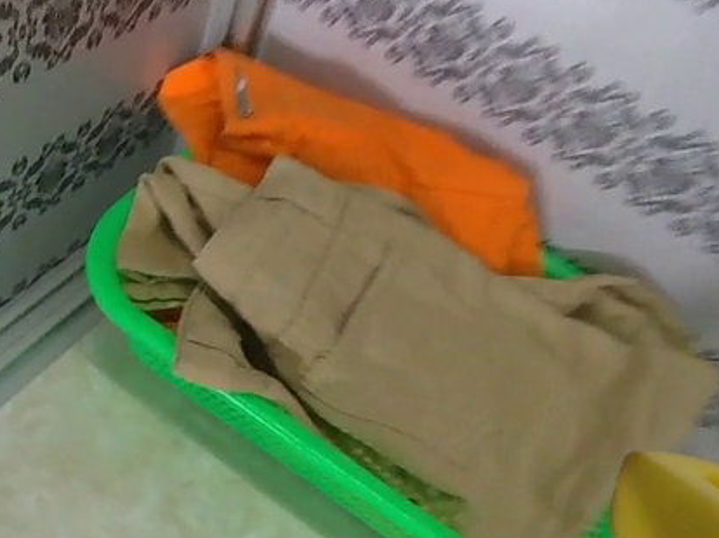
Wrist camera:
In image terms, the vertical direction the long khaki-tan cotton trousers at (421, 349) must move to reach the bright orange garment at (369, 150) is up.
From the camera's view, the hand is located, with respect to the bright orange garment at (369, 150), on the left.
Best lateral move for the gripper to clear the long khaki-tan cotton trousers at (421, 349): left.
